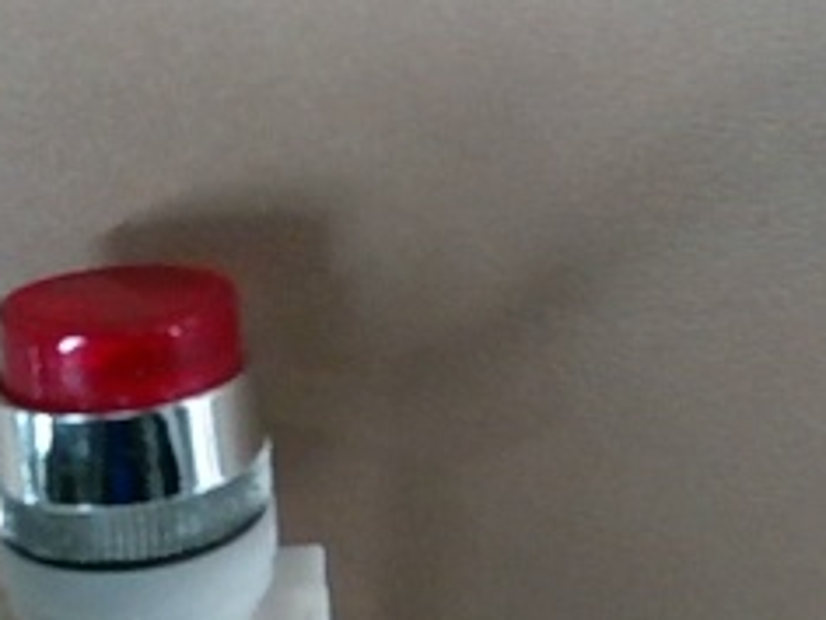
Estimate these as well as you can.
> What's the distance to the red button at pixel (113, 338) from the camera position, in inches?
4.7 in
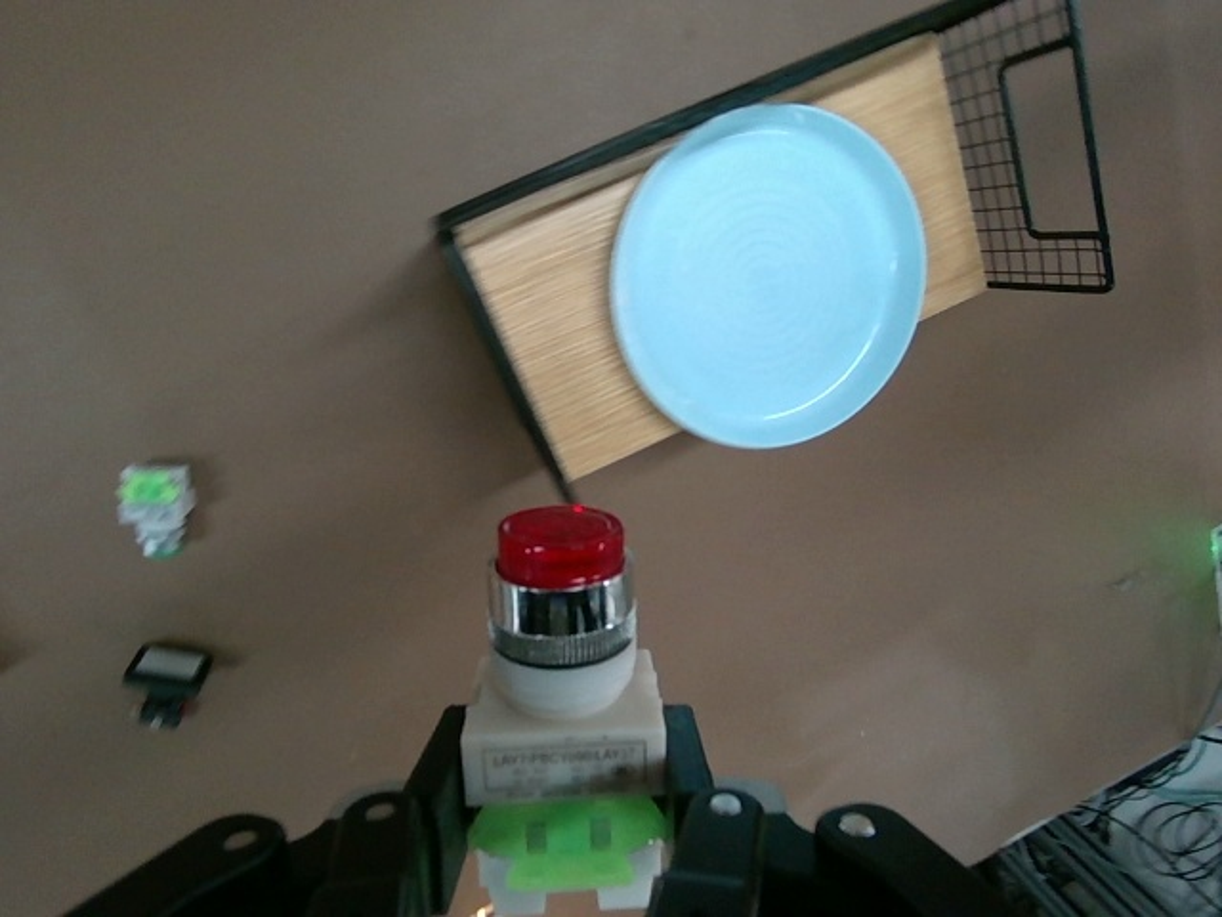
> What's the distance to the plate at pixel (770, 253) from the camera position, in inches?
16.3 in
